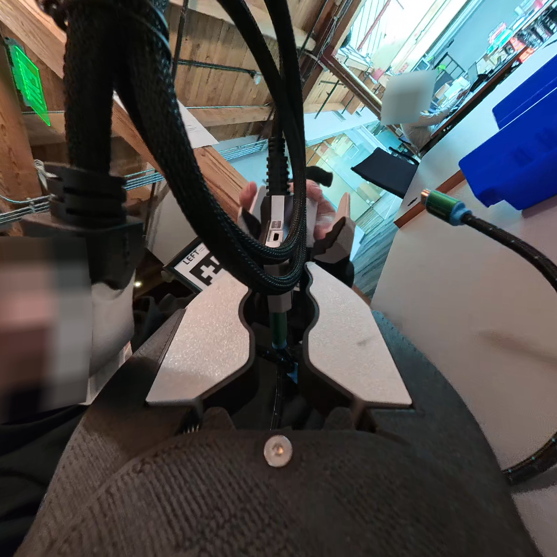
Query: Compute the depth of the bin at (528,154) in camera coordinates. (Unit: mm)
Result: approximately 271 mm
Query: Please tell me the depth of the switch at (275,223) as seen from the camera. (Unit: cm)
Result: approximately 13.2 cm
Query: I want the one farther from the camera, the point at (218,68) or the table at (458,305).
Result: the point at (218,68)
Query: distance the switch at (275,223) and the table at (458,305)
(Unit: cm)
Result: approximately 25.0 cm
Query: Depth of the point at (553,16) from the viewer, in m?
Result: approximately 3.408 m
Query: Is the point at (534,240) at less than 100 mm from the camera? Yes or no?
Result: no
